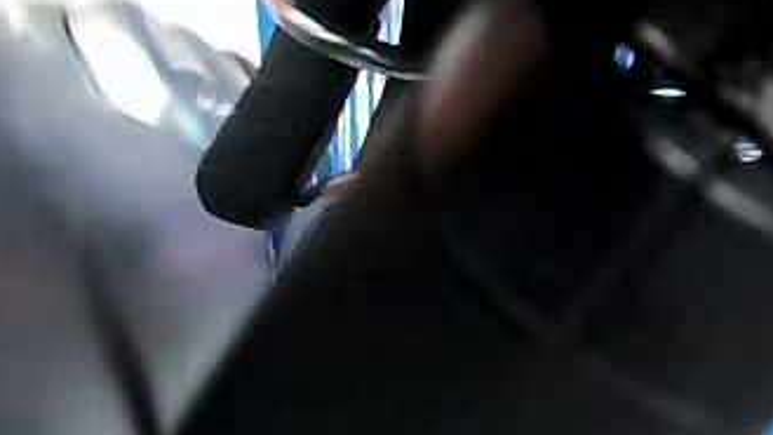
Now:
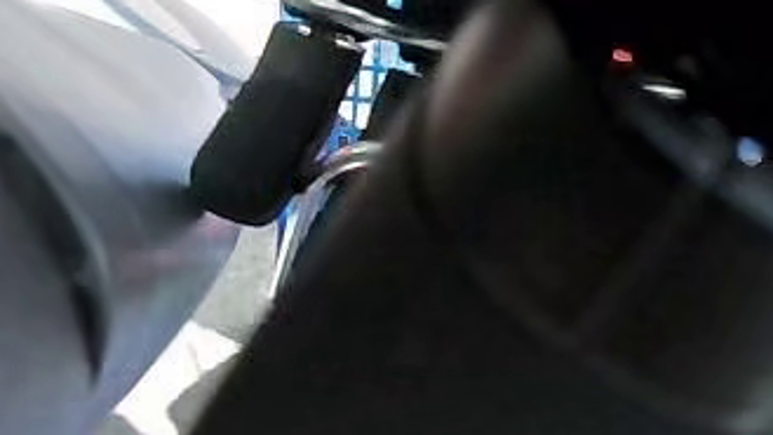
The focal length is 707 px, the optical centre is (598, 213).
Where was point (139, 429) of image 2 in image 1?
hidden
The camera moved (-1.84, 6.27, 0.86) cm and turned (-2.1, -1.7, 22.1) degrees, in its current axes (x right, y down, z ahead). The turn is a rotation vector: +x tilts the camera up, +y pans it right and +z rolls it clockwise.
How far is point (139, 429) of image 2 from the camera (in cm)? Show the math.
Match in image 1: hidden, so can't triangulate
Depth: about 47.0 cm
